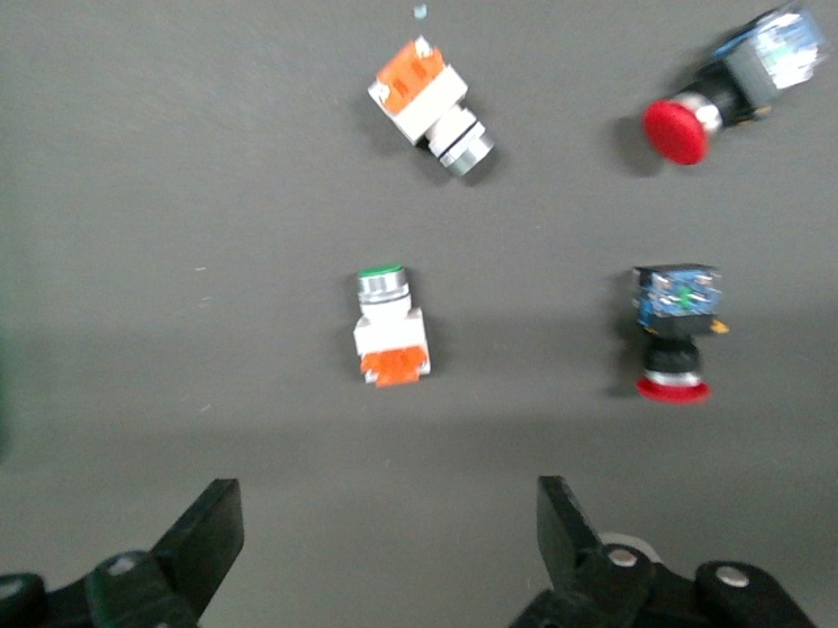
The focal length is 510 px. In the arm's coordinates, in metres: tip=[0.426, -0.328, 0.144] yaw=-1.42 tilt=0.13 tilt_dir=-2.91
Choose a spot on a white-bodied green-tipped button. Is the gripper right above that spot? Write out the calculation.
White-bodied green-tipped button: at (388, 326)
Spot straight below the gripper: (401, 386)
Error right in the picture ≈ -0.006 m
Error up in the picture ≈ 0.033 m
Picture right, in the arm's axes = (cos(yaw), sin(yaw)) = (cos(-1.42), sin(-1.42)) = (0.150, -0.989)
Picture up, in the arm's axes = (-sin(yaw), cos(yaw)) = (0.989, 0.150)
Move = error right · picture right + error up · picture up = -0.006 · (0.150, -0.989) + 0.033 · (0.989, 0.150) = (0.032, 0.011) m
Goal = tip + move = (0.426, -0.328) + (0.032, 0.011) = (0.458, -0.317) m
Length of the move = √(0.032² + 0.011²) = 0.034 m
Lined up (within 0.02 m)? 0.034 ≥ 0.02, so no
